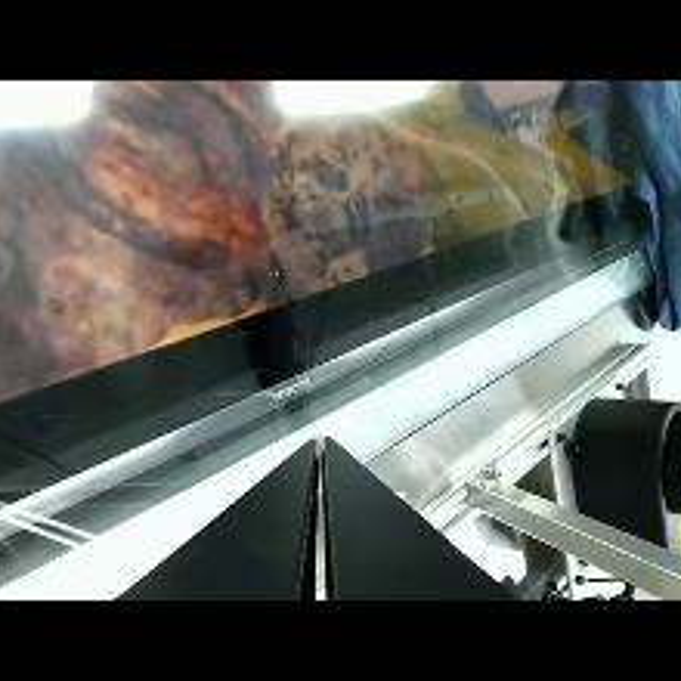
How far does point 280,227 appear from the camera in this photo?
43.0cm

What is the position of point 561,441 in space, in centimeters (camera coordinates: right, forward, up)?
(17.9, 60.7, -8.2)

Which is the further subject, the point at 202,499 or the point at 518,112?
the point at 518,112

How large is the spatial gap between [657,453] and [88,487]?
1.419 feet

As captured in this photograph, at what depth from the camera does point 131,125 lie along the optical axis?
0.358m

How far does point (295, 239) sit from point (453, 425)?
0.599 ft

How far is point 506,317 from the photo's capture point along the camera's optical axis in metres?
0.601

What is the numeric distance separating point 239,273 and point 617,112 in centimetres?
52.4

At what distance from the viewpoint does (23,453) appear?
32.0 centimetres

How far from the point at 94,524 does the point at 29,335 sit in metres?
0.093

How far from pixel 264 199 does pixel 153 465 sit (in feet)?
0.527

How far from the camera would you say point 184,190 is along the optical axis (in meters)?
0.381

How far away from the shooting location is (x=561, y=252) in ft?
2.254

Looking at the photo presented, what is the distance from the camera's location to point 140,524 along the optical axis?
35.0 cm

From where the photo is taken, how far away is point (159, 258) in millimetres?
370

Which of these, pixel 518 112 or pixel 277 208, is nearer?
pixel 277 208

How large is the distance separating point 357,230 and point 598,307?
12.85 inches

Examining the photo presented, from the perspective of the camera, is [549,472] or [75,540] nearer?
[75,540]

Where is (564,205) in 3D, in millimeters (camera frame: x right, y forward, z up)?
(206, 691, 124)

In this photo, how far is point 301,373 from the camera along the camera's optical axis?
444mm

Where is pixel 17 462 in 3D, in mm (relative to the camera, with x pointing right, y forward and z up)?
(-140, 318, -53)
